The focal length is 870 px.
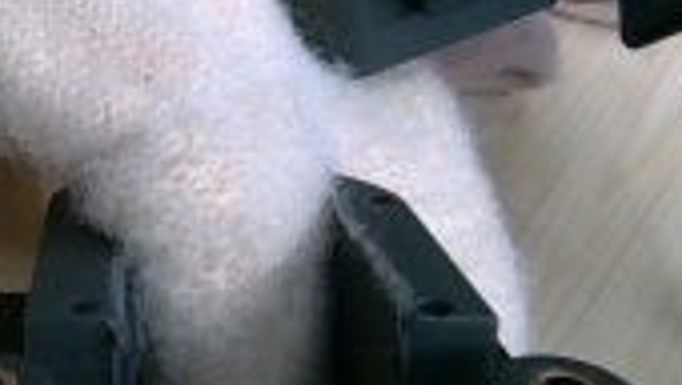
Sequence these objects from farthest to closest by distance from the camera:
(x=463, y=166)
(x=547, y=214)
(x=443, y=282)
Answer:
(x=547, y=214), (x=463, y=166), (x=443, y=282)

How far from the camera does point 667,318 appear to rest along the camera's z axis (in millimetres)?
283

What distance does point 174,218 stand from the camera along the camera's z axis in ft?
0.277

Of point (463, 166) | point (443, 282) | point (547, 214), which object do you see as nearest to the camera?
point (443, 282)

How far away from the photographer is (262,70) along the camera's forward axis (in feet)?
0.303

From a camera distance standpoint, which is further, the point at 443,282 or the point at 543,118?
the point at 543,118

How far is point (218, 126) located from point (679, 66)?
296 mm

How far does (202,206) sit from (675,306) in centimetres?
23.4

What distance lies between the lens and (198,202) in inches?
3.35

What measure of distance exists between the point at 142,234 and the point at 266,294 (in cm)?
1.4

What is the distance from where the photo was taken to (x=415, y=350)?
7.6cm

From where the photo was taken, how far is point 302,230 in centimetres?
9.1

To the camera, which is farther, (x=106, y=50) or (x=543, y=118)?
(x=543, y=118)

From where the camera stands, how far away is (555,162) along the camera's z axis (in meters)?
0.272

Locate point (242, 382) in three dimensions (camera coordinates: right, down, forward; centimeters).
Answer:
(-1.0, 1.9, 8.7)

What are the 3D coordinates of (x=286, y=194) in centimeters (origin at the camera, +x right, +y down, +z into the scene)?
(-0.6, 0.0, 9.0)

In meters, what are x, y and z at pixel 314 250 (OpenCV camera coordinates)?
(-0.003, 0.006, 0.092)

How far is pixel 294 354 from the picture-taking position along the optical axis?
90mm

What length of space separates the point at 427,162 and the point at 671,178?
0.697 feet

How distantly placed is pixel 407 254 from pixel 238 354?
1.9 centimetres

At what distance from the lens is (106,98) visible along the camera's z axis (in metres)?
0.082
